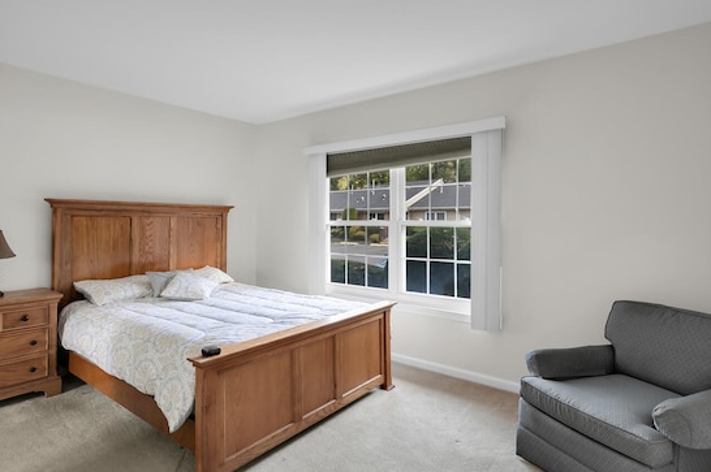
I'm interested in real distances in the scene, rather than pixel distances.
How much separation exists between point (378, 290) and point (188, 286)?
1.79m

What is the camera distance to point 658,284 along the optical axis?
2686 millimetres

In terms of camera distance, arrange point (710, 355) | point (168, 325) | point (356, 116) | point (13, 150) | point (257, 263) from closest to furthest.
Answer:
point (710, 355) → point (168, 325) → point (13, 150) → point (356, 116) → point (257, 263)

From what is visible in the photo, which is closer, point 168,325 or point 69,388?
point 168,325

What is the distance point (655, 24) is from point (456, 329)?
8.27 ft

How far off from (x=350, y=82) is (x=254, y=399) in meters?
2.63

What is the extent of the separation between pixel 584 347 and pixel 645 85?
5.73 feet

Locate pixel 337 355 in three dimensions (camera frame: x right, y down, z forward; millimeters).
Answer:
(-122, 811, 2795)

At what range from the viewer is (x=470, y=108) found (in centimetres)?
341

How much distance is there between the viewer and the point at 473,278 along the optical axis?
3339mm

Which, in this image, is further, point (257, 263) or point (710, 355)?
point (257, 263)

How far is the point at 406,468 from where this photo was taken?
2.26 m

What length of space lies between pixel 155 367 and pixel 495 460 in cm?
197

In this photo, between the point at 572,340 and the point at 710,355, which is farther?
the point at 572,340

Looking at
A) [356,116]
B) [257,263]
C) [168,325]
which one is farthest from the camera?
[257,263]

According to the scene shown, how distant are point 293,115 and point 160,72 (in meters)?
1.58

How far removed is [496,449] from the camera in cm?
244

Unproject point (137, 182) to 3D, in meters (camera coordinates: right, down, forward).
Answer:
(-2.14, -0.52, 3.97)

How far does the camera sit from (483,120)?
3.24 meters

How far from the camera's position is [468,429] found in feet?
8.77

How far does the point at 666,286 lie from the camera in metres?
2.66

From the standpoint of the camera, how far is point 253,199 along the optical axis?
5057mm

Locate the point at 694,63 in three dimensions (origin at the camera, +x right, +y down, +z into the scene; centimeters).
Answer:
(207, -106, 255)
